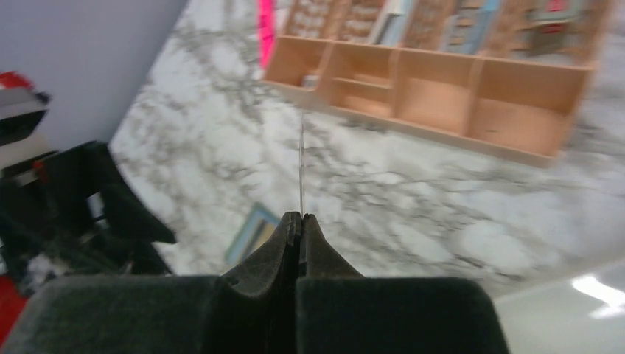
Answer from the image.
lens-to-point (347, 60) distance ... 38.0 cm
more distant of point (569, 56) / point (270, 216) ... Point (270, 216)
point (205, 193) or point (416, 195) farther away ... Point (205, 193)
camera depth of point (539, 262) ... 30.5 cm
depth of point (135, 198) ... 31.6 cm
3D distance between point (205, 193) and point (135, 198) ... 22.5 cm
